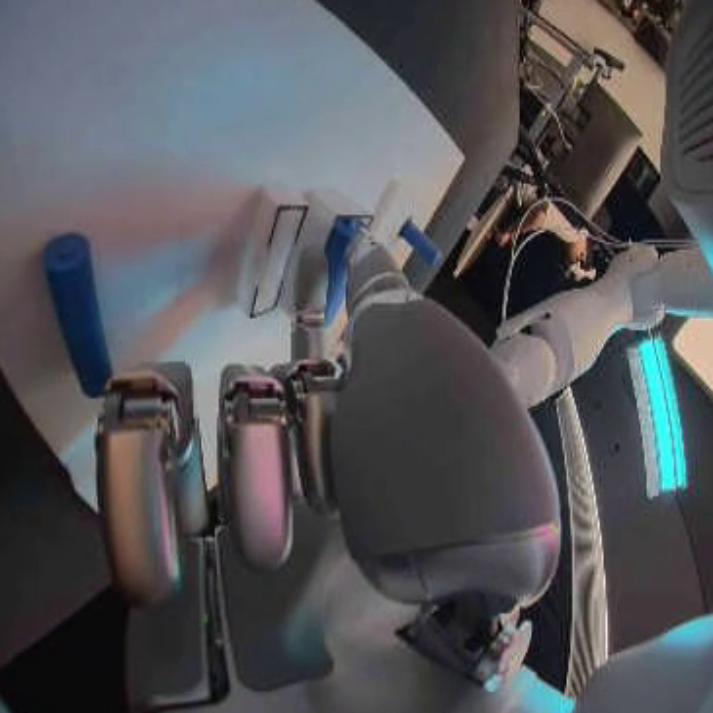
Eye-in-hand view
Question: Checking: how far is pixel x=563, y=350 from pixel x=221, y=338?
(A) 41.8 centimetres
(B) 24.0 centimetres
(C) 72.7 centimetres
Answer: A

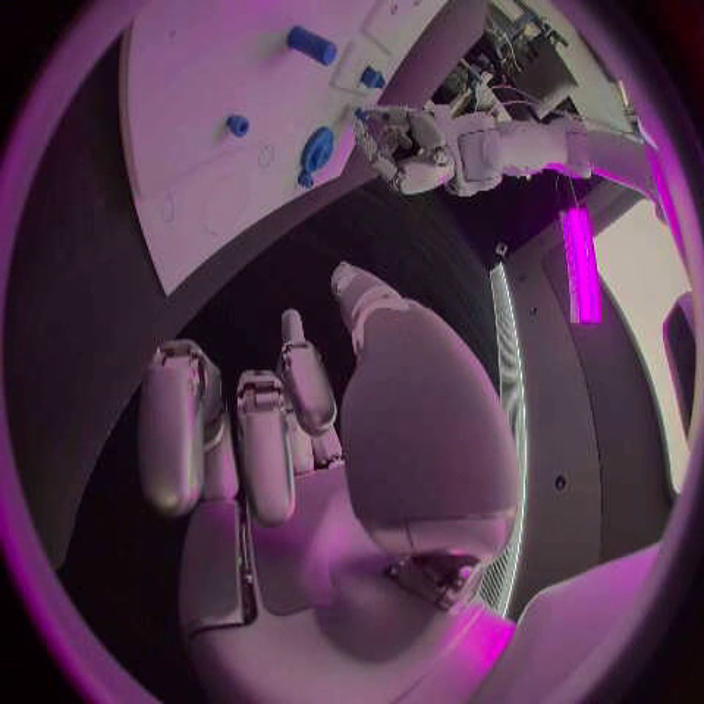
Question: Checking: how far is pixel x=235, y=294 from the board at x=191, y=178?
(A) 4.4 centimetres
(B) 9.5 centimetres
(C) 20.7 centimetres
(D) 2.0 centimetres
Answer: C

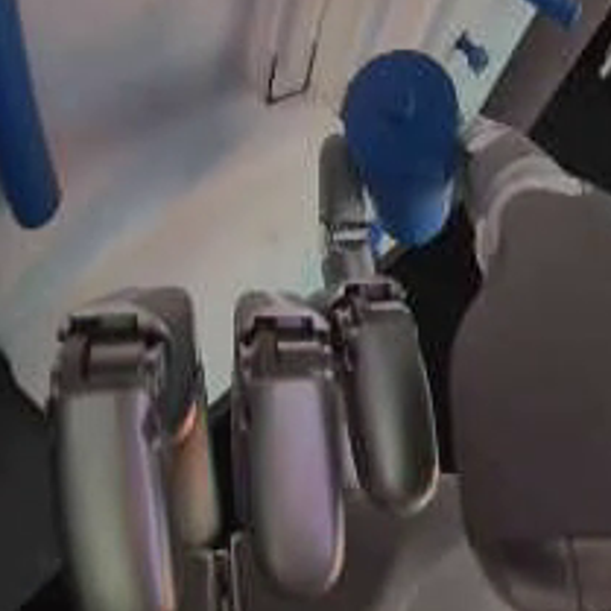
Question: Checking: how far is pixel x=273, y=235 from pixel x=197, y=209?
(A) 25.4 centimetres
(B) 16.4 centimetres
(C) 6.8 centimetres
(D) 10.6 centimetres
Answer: C

